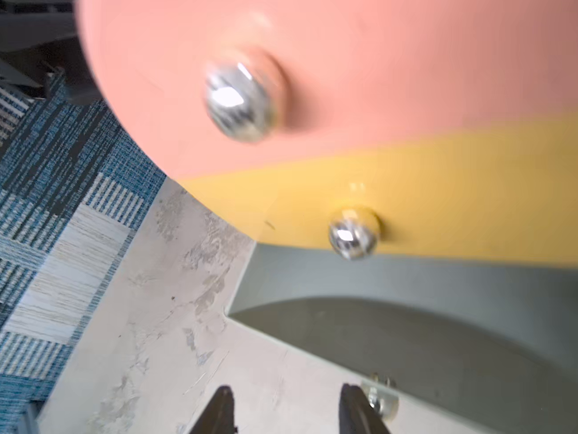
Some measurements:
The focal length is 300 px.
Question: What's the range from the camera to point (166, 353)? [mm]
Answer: 392 mm

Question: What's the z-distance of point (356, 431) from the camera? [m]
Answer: 0.071 m

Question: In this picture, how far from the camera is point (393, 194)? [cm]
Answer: 9.7 cm

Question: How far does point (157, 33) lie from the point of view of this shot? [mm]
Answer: 83 mm

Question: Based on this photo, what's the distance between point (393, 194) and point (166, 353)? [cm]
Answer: 39.7 cm

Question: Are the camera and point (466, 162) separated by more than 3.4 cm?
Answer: Yep

